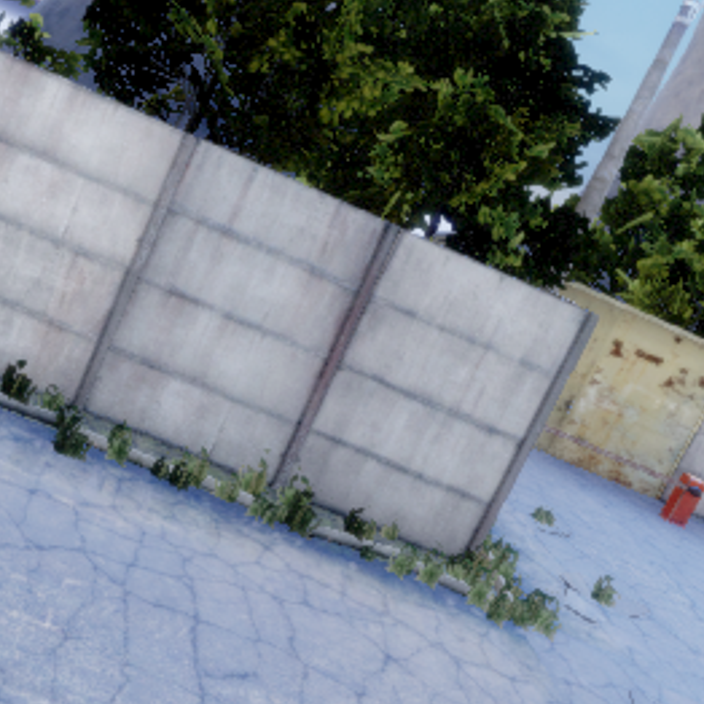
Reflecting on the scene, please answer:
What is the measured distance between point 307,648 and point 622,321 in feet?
47.5

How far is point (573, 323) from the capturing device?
11249mm

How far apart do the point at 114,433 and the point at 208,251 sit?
2517 millimetres

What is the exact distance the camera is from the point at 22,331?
10.3 m

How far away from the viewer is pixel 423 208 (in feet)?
57.1

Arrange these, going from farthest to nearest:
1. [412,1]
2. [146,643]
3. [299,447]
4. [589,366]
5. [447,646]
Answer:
[589,366], [412,1], [299,447], [447,646], [146,643]

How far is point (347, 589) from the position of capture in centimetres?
967

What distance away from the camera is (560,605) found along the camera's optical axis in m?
12.2

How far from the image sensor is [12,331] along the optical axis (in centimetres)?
1033

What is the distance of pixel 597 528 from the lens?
17.0 meters

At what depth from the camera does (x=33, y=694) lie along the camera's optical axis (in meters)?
5.92

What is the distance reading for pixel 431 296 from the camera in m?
10.9

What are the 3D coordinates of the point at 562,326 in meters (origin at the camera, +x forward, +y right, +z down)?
(11.25, 2.62, -0.37)

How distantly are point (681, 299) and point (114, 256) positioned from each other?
2385 centimetres

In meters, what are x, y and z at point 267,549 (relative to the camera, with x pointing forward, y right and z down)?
(9.64, -0.98, 2.15)

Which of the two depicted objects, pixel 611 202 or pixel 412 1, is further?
pixel 611 202

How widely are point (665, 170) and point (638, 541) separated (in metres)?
21.4

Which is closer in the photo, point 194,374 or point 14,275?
point 14,275

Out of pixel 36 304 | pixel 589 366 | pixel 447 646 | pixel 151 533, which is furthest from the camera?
pixel 589 366

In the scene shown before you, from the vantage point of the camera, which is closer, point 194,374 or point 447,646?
point 447,646

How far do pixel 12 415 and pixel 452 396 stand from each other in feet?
17.9

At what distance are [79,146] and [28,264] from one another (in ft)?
5.20

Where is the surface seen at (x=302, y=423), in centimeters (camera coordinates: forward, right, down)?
(1115, -68, 88)
